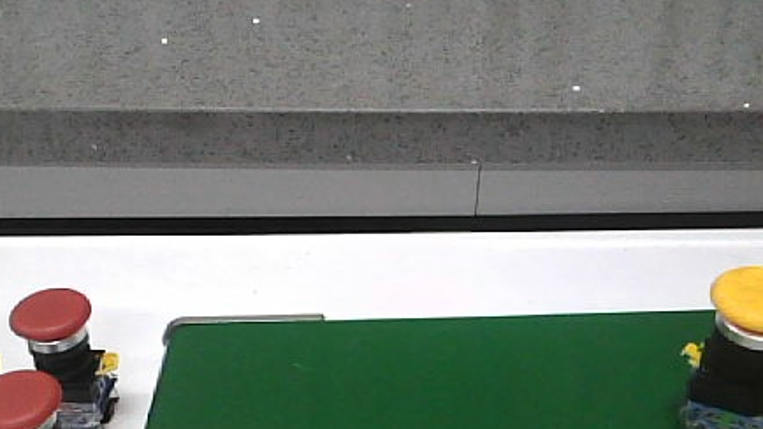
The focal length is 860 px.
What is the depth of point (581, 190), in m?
0.605
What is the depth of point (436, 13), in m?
0.689
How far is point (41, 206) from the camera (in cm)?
60.8
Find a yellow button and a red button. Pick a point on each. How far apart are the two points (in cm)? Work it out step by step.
Yellow button: at (758, 299), depth ≈ 34.3 cm
Red button: at (46, 317), depth ≈ 42.5 cm
Gap across the image ≈ 31.5 cm
Depth gap = 42.5 − 34.3 = 8.2 cm
Distance = √(gap across the image² + depth gap²) = √(31.5² + 8.2²) = 32.5 cm
